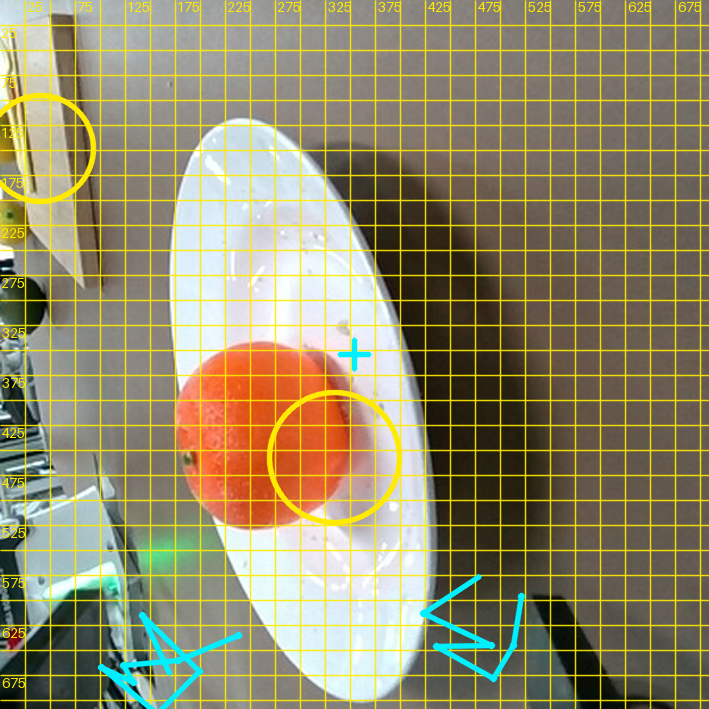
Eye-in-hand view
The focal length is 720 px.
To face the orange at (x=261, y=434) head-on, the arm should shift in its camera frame up.
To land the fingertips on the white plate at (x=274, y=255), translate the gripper three centimetres to the left, eight centimetres up and fifteen centimetres forward.
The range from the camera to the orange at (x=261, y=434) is twenty-six centimetres.
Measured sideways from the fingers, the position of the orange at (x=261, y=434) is three centimetres to the left.
